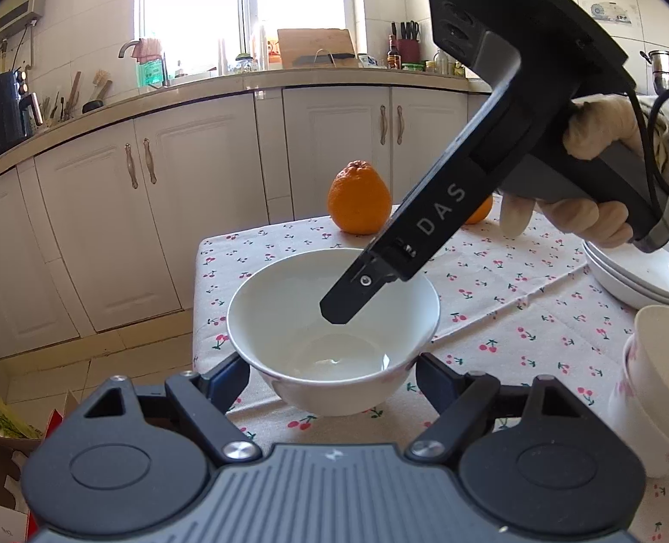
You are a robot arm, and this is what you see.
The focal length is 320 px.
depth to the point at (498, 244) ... 0.384 meters
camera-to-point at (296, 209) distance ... 1.071 meters
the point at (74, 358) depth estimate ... 0.933 meters
